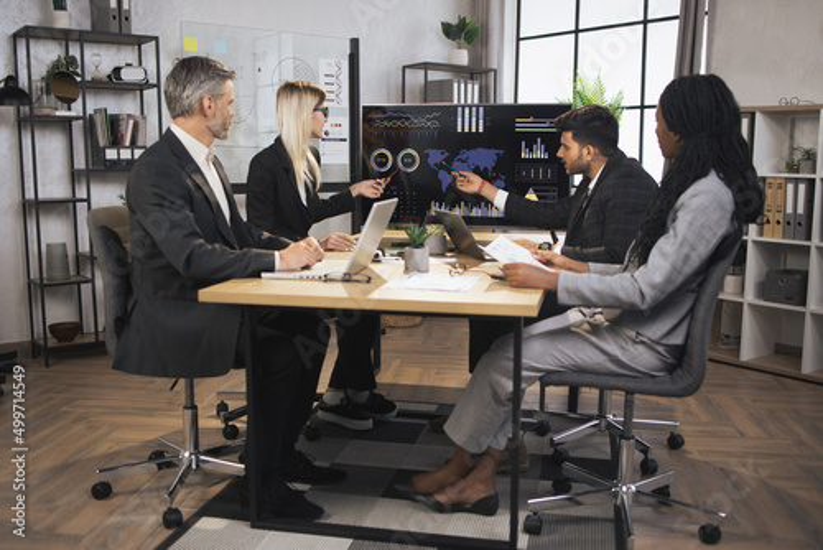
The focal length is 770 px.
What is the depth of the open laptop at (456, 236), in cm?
308.8
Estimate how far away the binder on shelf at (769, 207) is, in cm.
430.5
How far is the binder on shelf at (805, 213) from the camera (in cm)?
417.2
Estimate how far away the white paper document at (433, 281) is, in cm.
240.4
